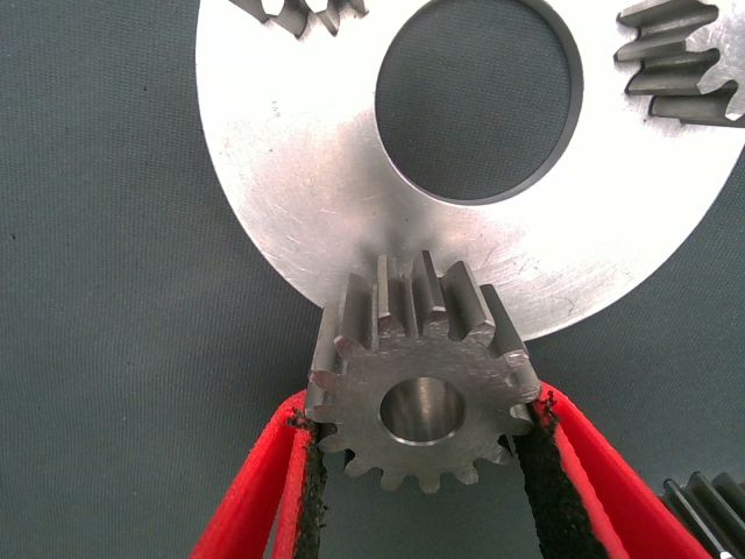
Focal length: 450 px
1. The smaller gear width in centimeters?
Approx. 4.0 centimeters.
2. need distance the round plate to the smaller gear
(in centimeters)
Approx. 6.1 centimeters.
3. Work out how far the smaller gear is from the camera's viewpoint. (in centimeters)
Approx. 8.8 centimeters.
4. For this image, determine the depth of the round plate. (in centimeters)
Approx. 11.3 centimeters.
